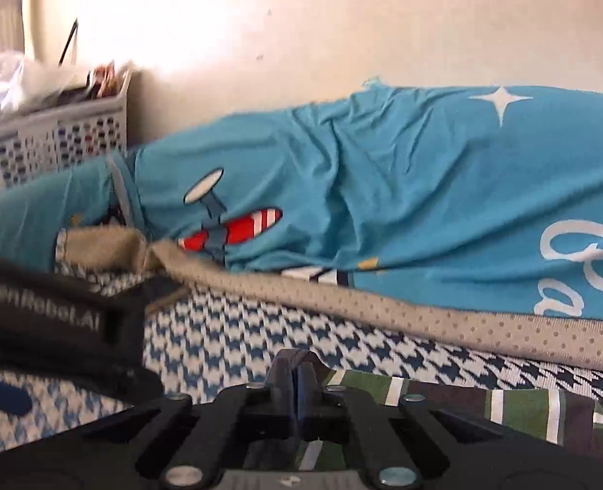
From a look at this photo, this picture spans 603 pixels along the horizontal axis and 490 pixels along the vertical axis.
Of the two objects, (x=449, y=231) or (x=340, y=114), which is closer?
(x=449, y=231)

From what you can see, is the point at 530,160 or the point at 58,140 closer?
the point at 530,160

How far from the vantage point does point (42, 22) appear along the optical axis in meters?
0.879

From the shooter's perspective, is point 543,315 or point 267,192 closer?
point 543,315

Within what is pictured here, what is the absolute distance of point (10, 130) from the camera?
42.0 centimetres

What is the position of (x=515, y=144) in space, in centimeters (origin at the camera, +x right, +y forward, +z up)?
(15.1, 21.9, 7.5)

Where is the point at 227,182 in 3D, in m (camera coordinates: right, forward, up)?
(-0.081, 0.398, 0.071)

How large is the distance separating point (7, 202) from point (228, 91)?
0.349 metres

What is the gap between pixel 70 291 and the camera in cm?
8.1

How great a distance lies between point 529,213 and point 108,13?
0.875m

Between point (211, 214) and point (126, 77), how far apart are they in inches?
15.69

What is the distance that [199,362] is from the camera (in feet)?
0.804

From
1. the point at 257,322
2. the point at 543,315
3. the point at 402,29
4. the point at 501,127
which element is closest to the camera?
the point at 543,315

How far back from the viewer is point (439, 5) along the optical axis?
0.286 m

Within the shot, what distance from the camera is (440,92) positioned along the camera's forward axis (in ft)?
0.850

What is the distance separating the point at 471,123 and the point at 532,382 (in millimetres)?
183

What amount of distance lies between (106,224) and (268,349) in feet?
1.205

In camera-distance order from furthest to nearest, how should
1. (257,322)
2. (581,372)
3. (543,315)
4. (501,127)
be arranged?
(257,322) → (501,127) → (543,315) → (581,372)

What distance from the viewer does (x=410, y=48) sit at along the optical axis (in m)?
0.323

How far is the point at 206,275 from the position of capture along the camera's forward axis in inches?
14.59

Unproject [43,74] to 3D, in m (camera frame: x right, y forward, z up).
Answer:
(-0.415, 0.437, 0.295)

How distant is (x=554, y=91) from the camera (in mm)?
207

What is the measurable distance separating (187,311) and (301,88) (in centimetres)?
28.9
